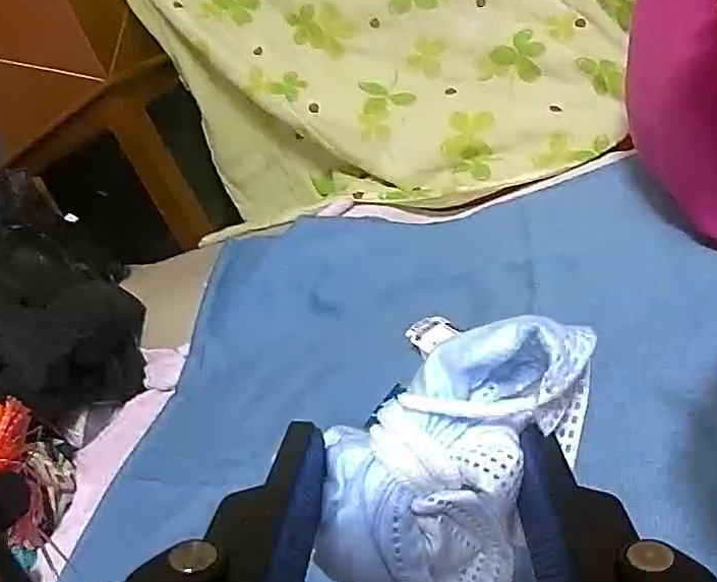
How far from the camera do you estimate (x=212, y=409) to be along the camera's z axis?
0.77 m

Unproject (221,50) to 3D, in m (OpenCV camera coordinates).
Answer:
(-0.279, -0.473, 1.151)

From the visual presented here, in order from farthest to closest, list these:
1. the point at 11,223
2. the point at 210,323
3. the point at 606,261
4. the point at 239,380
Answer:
the point at 11,223, the point at 210,323, the point at 239,380, the point at 606,261

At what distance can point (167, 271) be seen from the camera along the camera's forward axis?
3.867 ft

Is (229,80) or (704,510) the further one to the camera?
(229,80)

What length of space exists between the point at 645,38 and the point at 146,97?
3.248 feet

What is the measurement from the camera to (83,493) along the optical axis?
29.88 inches

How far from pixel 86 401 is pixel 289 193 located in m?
0.63

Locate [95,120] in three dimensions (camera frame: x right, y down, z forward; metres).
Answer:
(-0.551, -0.347, 1.177)

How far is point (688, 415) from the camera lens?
39.8 centimetres

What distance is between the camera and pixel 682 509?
33.8 centimetres

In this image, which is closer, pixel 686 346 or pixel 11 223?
pixel 686 346

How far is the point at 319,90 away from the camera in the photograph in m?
1.11

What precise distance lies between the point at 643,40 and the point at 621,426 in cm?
43.9

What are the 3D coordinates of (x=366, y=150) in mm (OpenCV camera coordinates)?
(13, -246, 1079)

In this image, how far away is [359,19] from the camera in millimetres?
1095

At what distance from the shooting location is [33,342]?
79.9 cm

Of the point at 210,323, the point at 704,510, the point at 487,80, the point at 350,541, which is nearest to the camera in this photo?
the point at 350,541

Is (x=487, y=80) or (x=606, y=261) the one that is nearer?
(x=606, y=261)

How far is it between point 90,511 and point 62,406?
208mm

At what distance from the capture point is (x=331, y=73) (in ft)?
3.65

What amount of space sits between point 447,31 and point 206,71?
0.52 metres

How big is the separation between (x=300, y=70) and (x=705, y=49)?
80.5 centimetres
